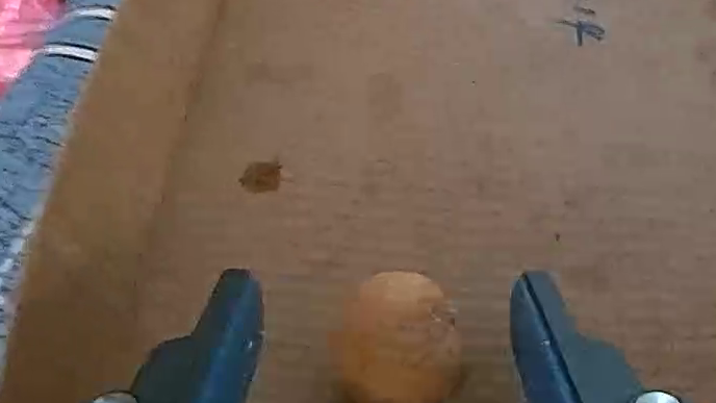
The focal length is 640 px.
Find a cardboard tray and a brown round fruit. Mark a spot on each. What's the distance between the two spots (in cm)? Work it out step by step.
Cardboard tray: pixel (459, 9), depth ≈ 17.7 cm
Brown round fruit: pixel (395, 343), depth ≈ 11.2 cm
Gap in the image plane ≈ 7.3 cm
Depth gap = 17.7 - 11.2 = 6.5 cm
Straight-line distance = √(gap in the image plane² + depth gap²) = √(7.3² + 6.5²) = 9.8 cm
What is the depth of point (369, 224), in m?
0.15
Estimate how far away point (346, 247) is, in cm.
14.3
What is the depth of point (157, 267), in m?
0.14
